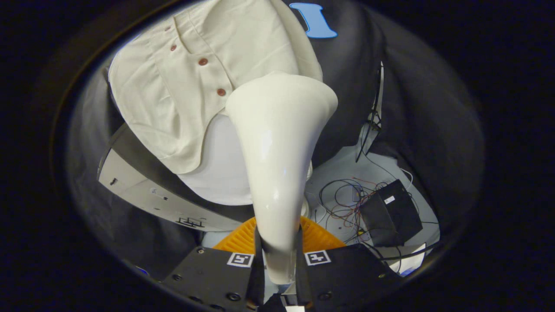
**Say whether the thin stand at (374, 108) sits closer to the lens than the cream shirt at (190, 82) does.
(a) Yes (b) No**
(b)

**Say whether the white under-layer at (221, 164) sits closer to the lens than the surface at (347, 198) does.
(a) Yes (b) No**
(a)

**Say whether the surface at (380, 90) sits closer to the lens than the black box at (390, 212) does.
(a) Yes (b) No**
(b)

